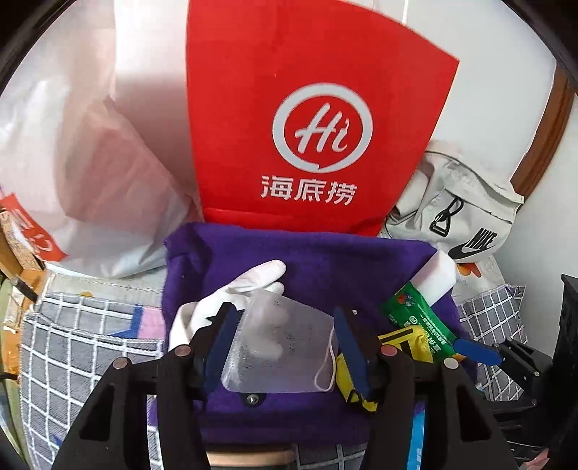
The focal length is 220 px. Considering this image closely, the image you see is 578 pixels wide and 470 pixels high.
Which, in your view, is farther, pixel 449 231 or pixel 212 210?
pixel 449 231

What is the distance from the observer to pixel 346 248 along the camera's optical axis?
26.3 centimetres

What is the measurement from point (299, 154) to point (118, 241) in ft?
0.599

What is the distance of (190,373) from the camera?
67 millimetres

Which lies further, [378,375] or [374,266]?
[374,266]

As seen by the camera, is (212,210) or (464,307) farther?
(464,307)

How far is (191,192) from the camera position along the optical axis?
0.816ft

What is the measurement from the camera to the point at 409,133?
0.161 metres

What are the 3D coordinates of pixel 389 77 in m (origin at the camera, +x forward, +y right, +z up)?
(0.120, 0.082, 0.136)

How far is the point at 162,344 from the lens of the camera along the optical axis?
0.601 feet

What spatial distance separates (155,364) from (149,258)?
0.549 ft

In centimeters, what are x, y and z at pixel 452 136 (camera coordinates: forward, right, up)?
(27.2, 29.8, 20.3)

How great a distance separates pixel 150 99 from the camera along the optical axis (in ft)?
0.648

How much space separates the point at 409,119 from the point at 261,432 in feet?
0.962

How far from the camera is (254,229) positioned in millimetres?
242

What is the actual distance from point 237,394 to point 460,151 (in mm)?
371

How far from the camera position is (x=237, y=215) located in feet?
0.783

